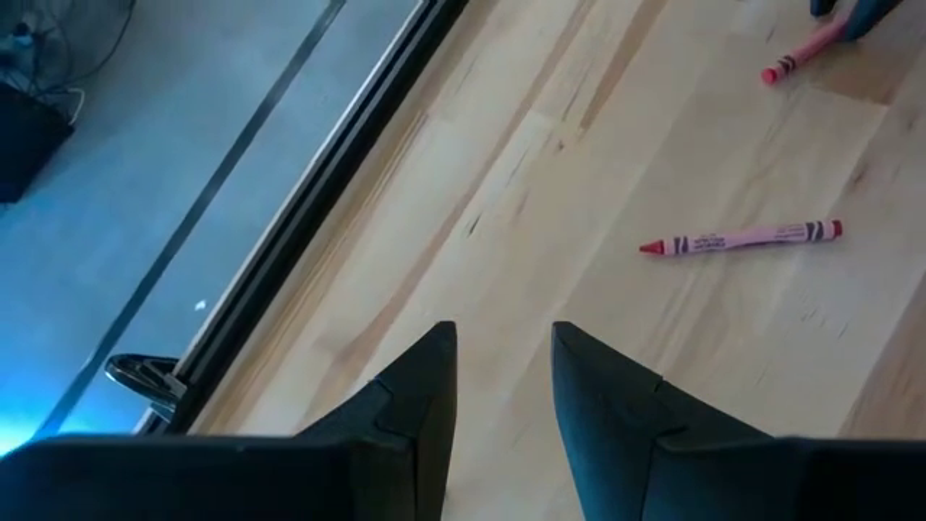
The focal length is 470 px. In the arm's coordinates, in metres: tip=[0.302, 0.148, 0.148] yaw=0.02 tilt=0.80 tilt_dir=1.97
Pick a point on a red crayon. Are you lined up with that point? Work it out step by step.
Red crayon: at (828, 35)
Spot straight below the gripper: (594, 402)
Error right in the picture ≈ 0.147 m
Error up in the picture ≈ 0.187 m
Picture right, in the arm's axes = (cos(yaw), sin(yaw)) = (cos(0.02), sin(0.02)) = (1.000, 0.020)
Picture up, in the arm's axes = (-sin(yaw), cos(yaw)) = (-0.020, 1.000)
Move = error right × picture right + error up × picture up = 0.147 × (1.000, 0.020) + 0.187 × (-0.020, 1.000) = (0.143, 0.190) m
Goal = tip + move = (0.302, 0.148) + (0.143, 0.190) = (0.445, 0.338) m
Distance to move = √(0.143² + 0.190²) = 0.238 m
Lined up (within 0.02 m)? 0.238 ≥ 0.02, so no
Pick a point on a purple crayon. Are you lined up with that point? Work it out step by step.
Purple crayon: at (821, 230)
Spot straight below the gripper: (594, 402)
Error right in the picture ≈ 0.119 m
Error up in the picture ≈ 0.077 m
Picture right, in the arm's axes = (cos(yaw), sin(yaw)) = (cos(0.02), sin(0.02)) = (1.000, 0.020)
Picture up, in the arm's axes = (-sin(yaw), cos(yaw)) = (-0.020, 1.000)
Move = error right × picture right + error up × picture up = 0.119 × (1.000, 0.020) + 0.077 × (-0.020, 1.000) = (0.117, 0.079) m
Goal = tip + move = (0.302, 0.148) + (0.117, 0.079) = (0.419, 0.227) m
Distance to move = √(0.117² + 0.079²) = 0.141 m
Lined up (within 0.02 m)? 0.141 ≥ 0.02, so no
